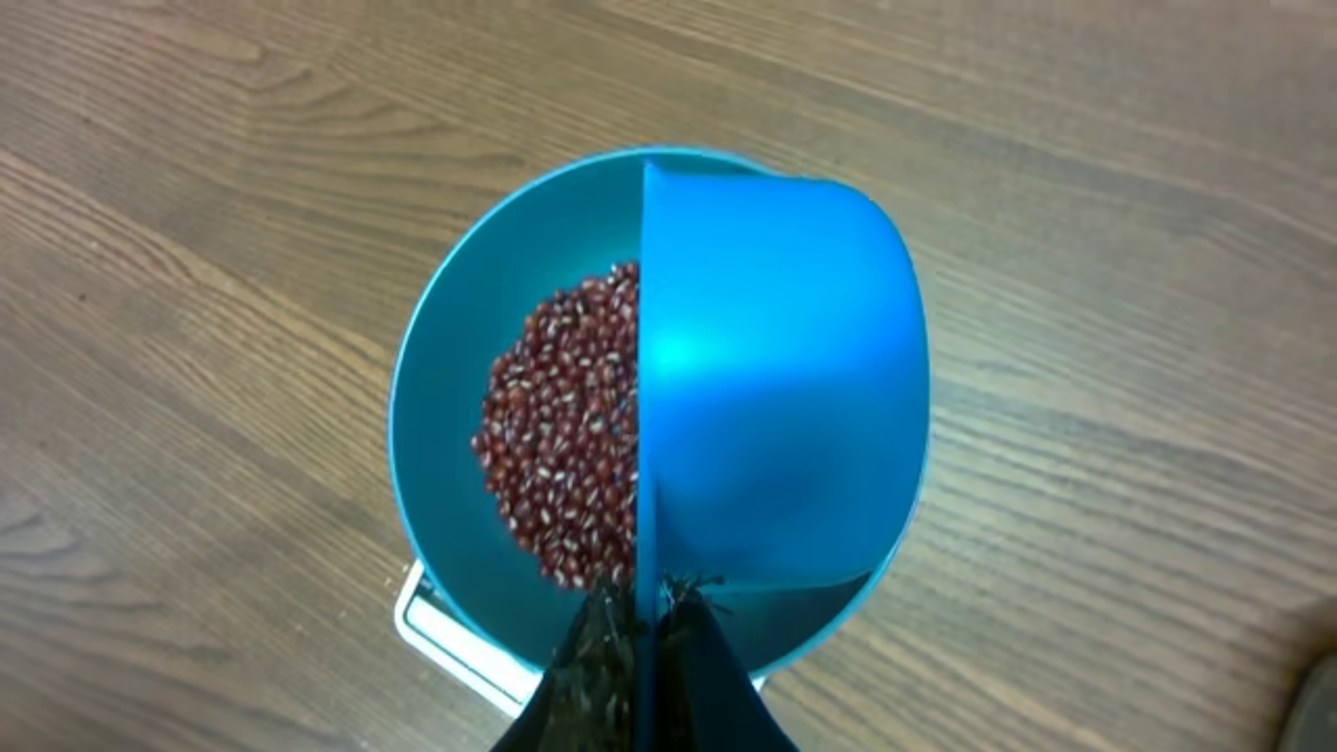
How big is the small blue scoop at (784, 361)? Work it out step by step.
Actual size ≈ 7.1 cm
Opposite edges: (782, 588), (786, 179)
Size in pixels = √((786 - 782)² + (588 - 179)²) = 409 px
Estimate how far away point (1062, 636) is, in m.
0.261
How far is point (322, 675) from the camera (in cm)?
31.5
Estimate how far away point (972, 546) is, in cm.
27.3
